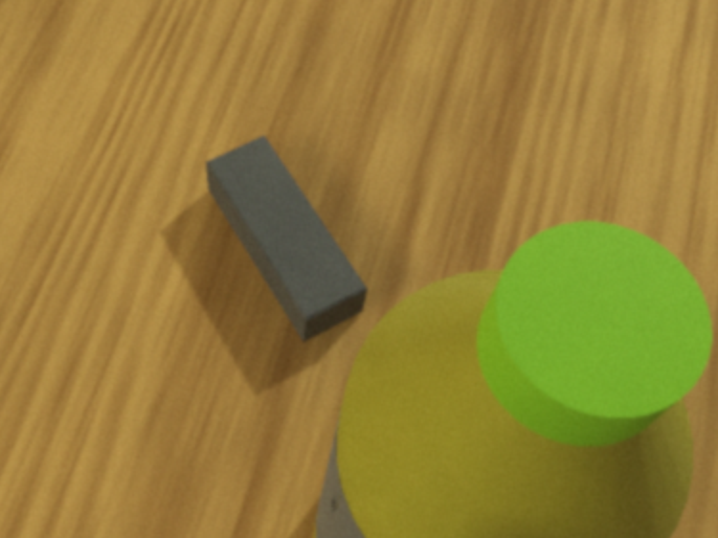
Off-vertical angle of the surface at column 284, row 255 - 90°
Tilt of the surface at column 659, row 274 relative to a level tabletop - 0°
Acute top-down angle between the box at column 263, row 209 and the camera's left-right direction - 58°
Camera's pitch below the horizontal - 62°
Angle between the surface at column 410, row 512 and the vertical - 31°
